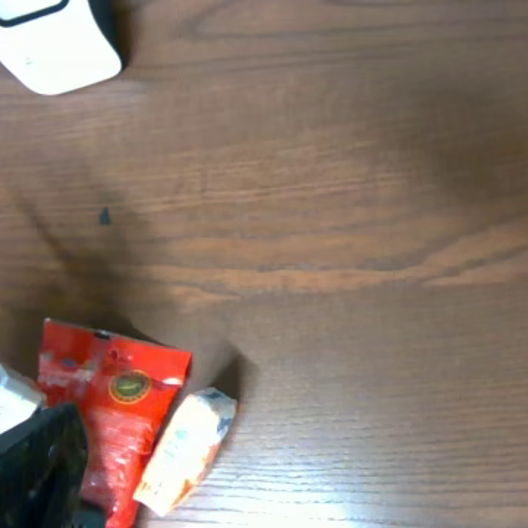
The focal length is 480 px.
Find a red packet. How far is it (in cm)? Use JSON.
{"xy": [110, 373], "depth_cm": 34.8}
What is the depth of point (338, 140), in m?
0.38
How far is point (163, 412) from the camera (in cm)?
34.1
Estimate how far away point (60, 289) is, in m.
0.39
